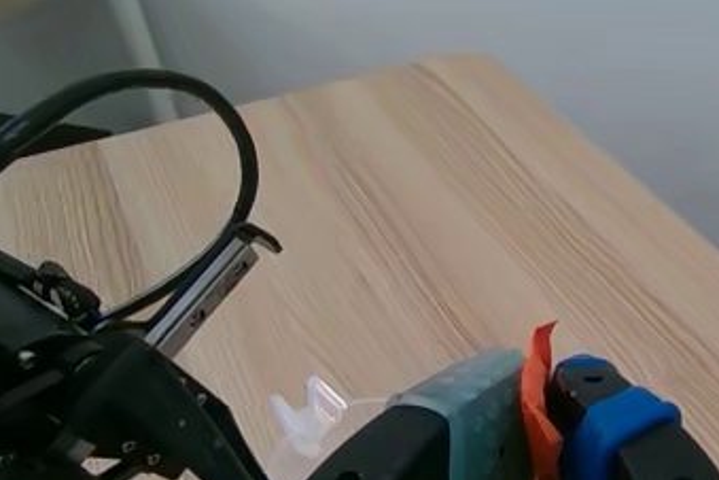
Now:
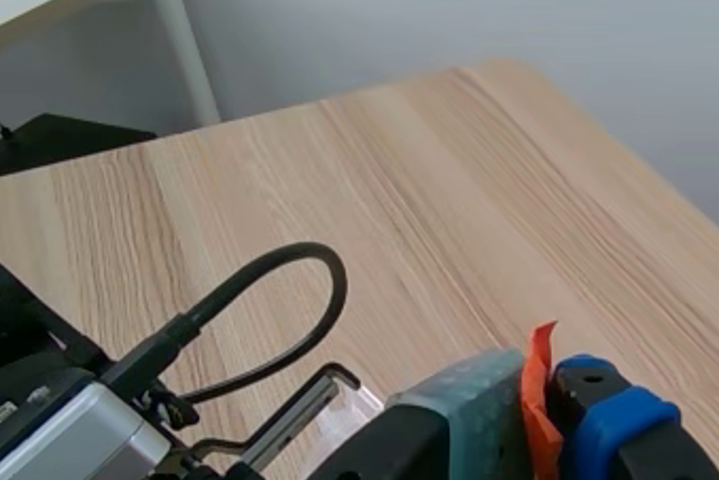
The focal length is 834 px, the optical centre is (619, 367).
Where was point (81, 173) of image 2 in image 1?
[32, 171]
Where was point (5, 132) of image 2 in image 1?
out of view
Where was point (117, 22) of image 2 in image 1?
[68, 17]
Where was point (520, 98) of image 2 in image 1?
[483, 93]
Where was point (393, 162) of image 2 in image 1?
[355, 158]
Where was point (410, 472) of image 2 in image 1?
on the gripper
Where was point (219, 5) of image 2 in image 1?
[174, 0]
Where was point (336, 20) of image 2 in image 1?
[295, 15]
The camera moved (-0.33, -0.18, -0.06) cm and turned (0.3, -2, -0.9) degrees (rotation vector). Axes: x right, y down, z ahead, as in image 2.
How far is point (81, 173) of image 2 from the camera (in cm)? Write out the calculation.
Same point in image 1: (32, 171)
Lens distortion: too large to triangulate
Depth by eye ≈ 74.7 cm
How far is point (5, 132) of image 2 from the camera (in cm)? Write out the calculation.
Same point in image 1: out of view, so can't triangulate
Depth by eye ≈ 132.1 cm
